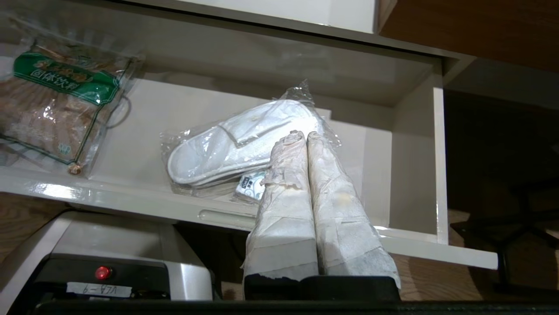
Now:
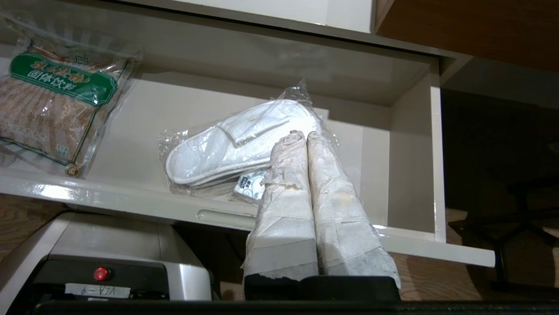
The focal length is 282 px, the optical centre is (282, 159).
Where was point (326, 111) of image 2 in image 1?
[329, 111]
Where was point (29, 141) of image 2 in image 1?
[31, 140]
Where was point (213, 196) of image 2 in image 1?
[214, 196]
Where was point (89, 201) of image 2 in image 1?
[91, 201]
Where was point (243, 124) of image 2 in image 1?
[244, 124]
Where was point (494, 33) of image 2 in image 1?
[498, 34]
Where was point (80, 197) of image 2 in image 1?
[82, 197]
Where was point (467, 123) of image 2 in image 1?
[470, 124]
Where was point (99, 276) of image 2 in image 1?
[101, 275]
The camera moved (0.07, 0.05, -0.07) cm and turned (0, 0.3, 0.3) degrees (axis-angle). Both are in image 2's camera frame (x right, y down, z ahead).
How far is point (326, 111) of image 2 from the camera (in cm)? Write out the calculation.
Same point in image 1: (329, 111)
Lens distortion: small
Corrected for the turn = (329, 111) rotated by (0, -0.3, -0.3) degrees = (327, 111)
Shift in x = 327 - 326 = 1 px, too small to triangulate
Depth ≈ 56.0 cm
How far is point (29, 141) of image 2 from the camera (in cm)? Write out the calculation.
Same point in image 1: (31, 140)
Lens distortion: small
Corrected for the turn = (31, 140) rotated by (0, -0.3, -0.3) degrees = (28, 141)
Shift in x = 28 - 29 = -1 px, too small to triangulate
Depth ≈ 46.6 cm
